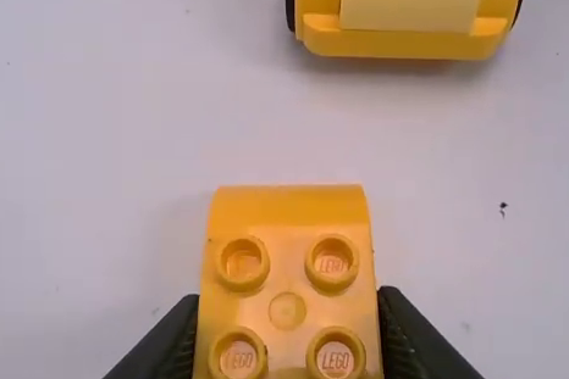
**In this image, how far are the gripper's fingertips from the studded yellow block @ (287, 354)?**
0.6 inches.

